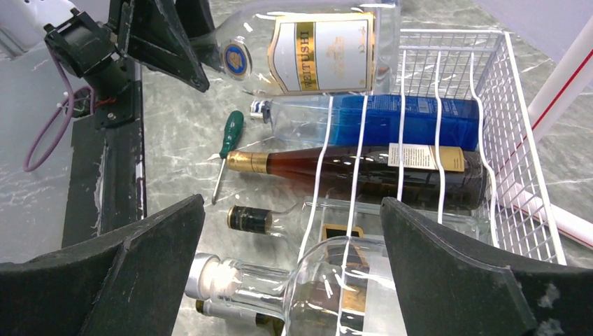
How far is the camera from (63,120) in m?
0.573

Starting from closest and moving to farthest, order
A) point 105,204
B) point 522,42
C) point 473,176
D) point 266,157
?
point 473,176 → point 266,157 → point 105,204 → point 522,42

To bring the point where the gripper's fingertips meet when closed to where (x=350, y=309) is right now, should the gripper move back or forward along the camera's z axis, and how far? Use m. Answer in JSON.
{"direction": "forward", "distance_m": 0.031}

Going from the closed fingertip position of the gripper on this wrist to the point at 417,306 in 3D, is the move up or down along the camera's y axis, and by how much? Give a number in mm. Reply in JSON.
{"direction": "down", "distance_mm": 28}

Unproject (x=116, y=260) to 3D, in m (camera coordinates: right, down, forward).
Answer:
(-0.051, 0.026, 0.082)

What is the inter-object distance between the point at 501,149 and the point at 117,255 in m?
0.351

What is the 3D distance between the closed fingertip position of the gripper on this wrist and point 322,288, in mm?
74

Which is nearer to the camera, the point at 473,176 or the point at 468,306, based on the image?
the point at 468,306

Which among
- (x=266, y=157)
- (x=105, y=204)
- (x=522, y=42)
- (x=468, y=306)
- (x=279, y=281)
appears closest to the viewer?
(x=468, y=306)

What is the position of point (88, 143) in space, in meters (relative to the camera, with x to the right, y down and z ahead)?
(-0.375, -0.041, 0.528)

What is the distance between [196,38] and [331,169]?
0.207m

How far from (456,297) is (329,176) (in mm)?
303

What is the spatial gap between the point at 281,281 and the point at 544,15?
61.3 cm

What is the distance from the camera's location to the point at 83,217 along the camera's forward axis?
0.444 metres

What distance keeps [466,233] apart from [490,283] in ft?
0.930

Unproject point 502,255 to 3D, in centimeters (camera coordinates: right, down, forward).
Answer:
(5.1, 2.3, 7.7)

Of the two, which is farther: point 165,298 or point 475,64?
point 475,64

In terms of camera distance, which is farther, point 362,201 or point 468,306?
point 362,201

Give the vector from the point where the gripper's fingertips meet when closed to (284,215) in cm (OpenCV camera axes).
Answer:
(-1.6, 4.1, 22.0)

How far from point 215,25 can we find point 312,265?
0.664 metres

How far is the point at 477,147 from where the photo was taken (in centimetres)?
37.3

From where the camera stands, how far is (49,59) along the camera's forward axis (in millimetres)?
694

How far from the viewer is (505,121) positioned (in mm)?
310

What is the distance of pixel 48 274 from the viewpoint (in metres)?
0.061

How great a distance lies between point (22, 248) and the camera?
42.8 cm

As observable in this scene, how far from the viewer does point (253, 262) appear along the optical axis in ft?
1.256

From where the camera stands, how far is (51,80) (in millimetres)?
648
